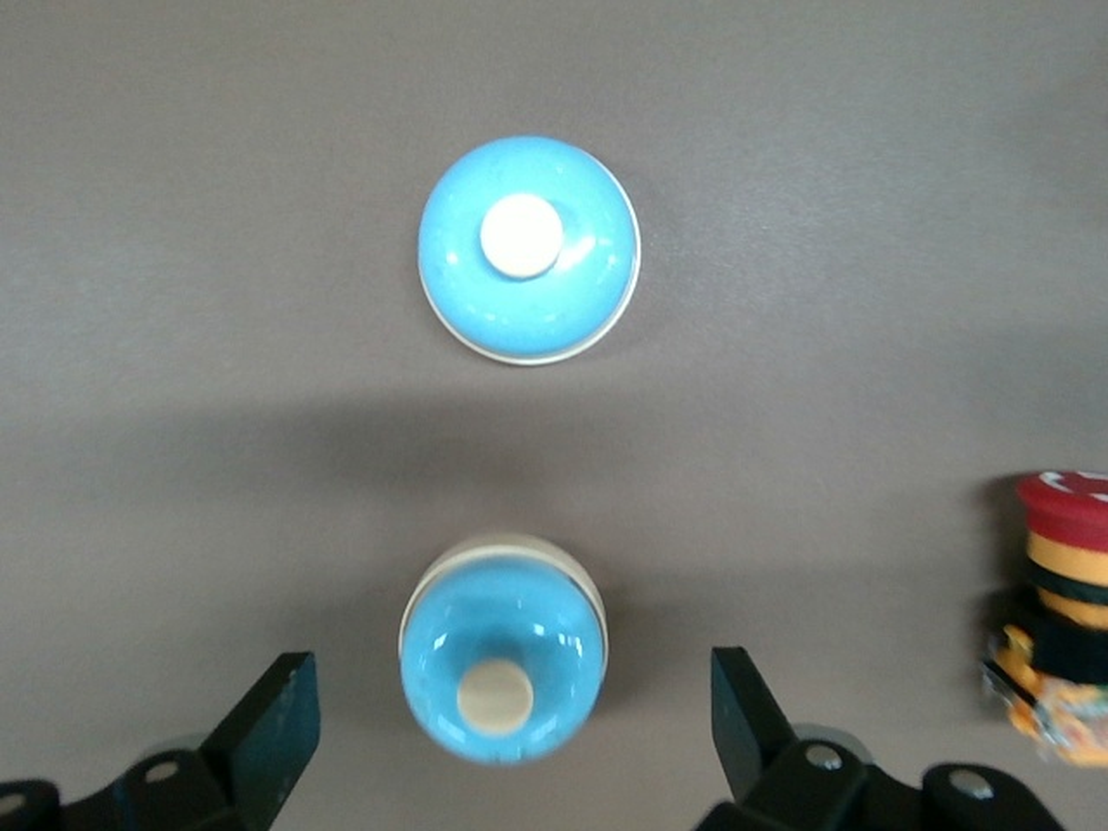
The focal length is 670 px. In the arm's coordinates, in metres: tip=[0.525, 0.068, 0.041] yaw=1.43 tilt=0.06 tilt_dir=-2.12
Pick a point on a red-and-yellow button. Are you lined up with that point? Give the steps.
Red-and-yellow button: at (1060, 625)
Spot straight below the gripper: (518, 642)
Error right in the picture ≈ 0.146 m
Error up in the picture ≈ 0.001 m
Picture right, in the arm's axes = (cos(yaw), sin(yaw)) = (cos(1.43), sin(1.43)) = (0.140, 0.990)
Picture up, in the arm's axes = (-sin(yaw), cos(yaw)) = (-0.990, 0.140)
Move = error right * picture right + error up * picture up = 0.146 * (0.140, 0.990) + 0.001 * (-0.990, 0.140) = (0.019, 0.145) m
New position = tip + move = (0.525, 0.068) + (0.019, 0.145) = (0.544, 0.213) m
Length of the move = sqrt(0.019^2 + 0.145^2) = 0.146 m
Lined up (within 0.02 m)? 0.146 >= 0.02, so no
